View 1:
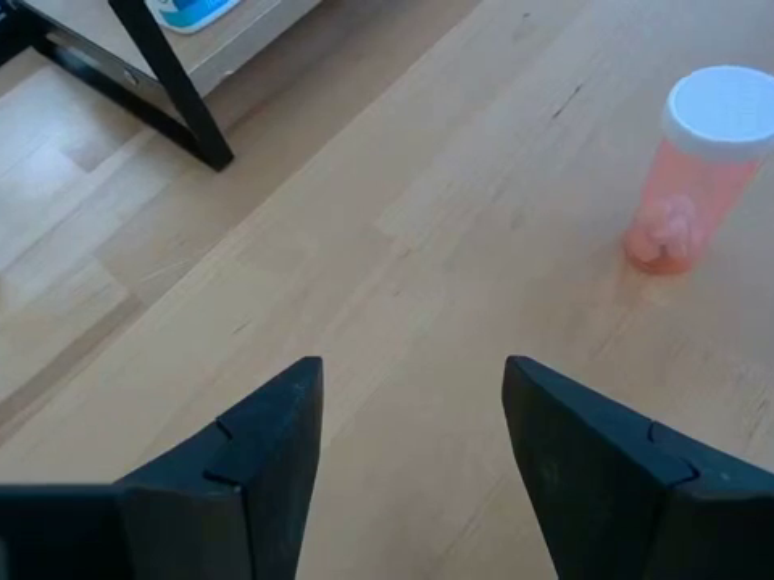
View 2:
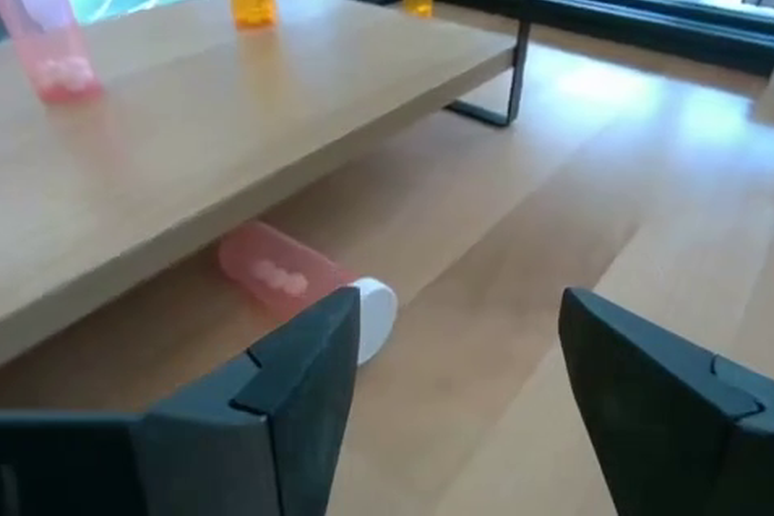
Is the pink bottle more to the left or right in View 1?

right

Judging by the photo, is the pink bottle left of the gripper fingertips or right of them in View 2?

left

